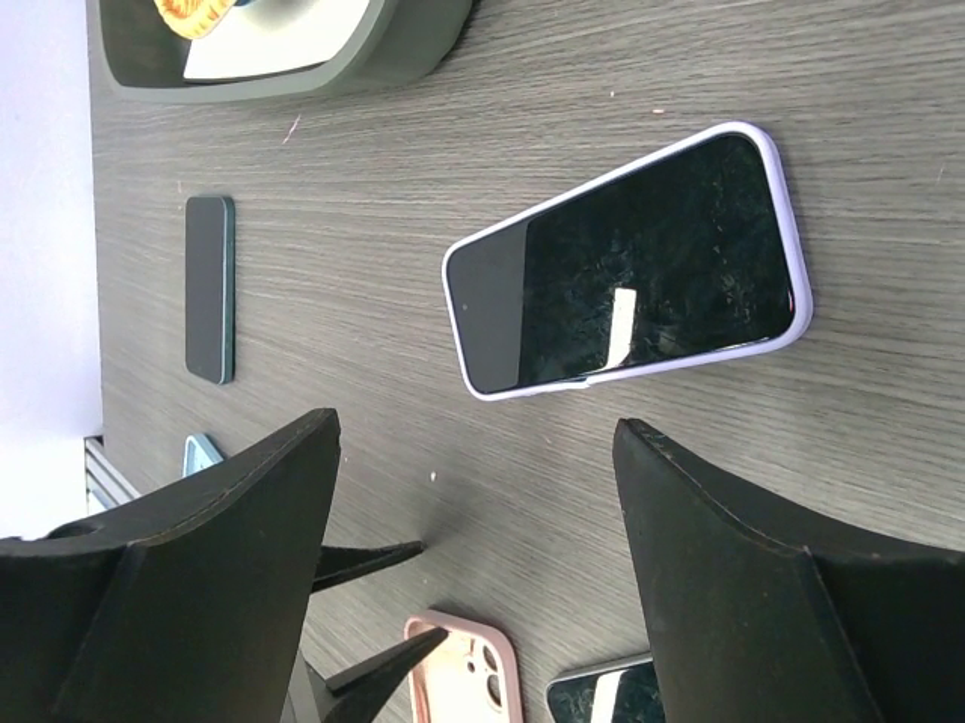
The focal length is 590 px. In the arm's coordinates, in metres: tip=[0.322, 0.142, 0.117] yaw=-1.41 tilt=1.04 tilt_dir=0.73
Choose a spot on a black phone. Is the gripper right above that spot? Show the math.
Black phone: pixel (208, 214)
Where the gripper would land: (659, 396)
Error right in the image ≈ -0.363 m
Error up in the image ≈ 0.108 m
Image right, in the arm's axes = (cos(yaw), sin(yaw)) = (cos(-1.41), sin(-1.41)) = (0.160, -0.987)
Image up, in the arm's axes = (-sin(yaw), cos(yaw)) = (0.987, 0.160)
Move = error right · image right + error up · image up = -0.363 · (0.160, -0.987) + 0.108 · (0.987, 0.160) = (0.049, 0.376) m
New position = tip + move = (0.322, 0.142) + (0.049, 0.376) = (0.371, 0.518) m
Length of the move = √(0.049² + 0.376²) = 0.379 m
Lined up (within 0.02 m)? 0.379 ≥ 0.02, so no
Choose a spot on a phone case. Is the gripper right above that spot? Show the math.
Phone case: pixel (769, 151)
Where the gripper would land: (659, 396)
Error right in the image ≈ 0.042 m
Error up in the image ≈ 0.080 m
Image right, in the arm's axes = (cos(yaw), sin(yaw)) = (cos(-1.41), sin(-1.41)) = (0.160, -0.987)
Image up, in the arm's axes = (-sin(yaw), cos(yaw)) = (0.987, 0.160)
Move = error right · image right + error up · image up = 0.042 · (0.160, -0.987) + 0.080 · (0.987, 0.160) = (0.086, -0.029) m
New position = tip + move = (0.322, 0.142) + (0.086, -0.029) = (0.408, 0.113) m
Length of the move = √(0.086² + (-0.029)²) = 0.091 m
Lined up (within 0.02 m)? 0.091 ≥ 0.02, so no
